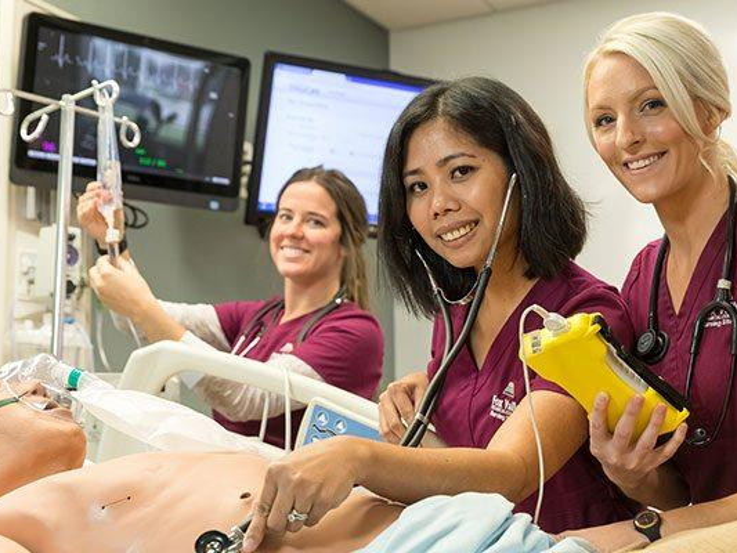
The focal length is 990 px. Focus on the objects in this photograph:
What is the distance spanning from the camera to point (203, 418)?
73.3 inches

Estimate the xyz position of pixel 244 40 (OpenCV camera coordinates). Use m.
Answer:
(-0.47, -0.88, 3.71)

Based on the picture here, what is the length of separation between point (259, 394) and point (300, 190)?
2.20 feet

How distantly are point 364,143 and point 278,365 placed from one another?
56.4 inches

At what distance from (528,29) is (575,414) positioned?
318 cm

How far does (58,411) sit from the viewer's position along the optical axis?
1.69 meters

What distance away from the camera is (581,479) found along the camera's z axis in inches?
61.8

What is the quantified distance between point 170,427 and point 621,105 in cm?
94

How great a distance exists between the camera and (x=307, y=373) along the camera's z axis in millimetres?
2411

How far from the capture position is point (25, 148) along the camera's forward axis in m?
2.74

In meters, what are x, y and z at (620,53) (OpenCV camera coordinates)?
(0.39, -0.35, 1.53)

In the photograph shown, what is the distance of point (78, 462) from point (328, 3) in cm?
292

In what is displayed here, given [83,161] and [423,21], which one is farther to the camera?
[423,21]

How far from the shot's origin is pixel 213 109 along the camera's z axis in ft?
10.3

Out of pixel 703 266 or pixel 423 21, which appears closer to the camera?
pixel 703 266

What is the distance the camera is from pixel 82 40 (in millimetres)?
2802

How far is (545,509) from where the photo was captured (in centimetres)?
157

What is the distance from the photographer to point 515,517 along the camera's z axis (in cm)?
113

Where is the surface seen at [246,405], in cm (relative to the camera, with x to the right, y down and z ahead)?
(-29, 31, 236)

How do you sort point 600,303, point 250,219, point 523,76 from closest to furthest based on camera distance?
point 600,303
point 250,219
point 523,76

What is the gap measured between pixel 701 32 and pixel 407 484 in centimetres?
84

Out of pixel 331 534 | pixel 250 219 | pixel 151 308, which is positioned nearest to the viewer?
pixel 331 534

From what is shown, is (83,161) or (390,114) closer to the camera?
(83,161)
